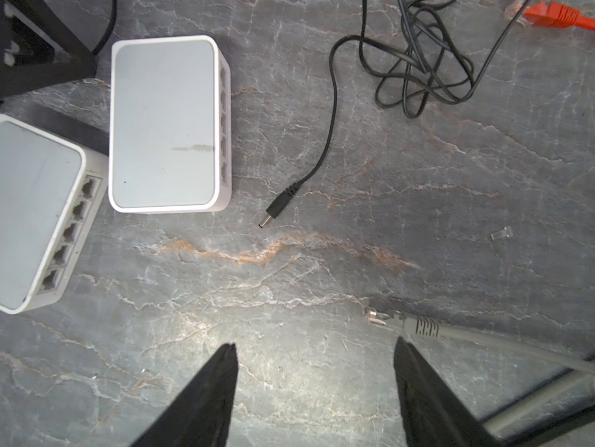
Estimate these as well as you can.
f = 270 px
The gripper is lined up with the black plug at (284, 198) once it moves 1.9 cm to the left and 1.3 cm up.
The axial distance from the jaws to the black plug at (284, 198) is 9.8 cm.
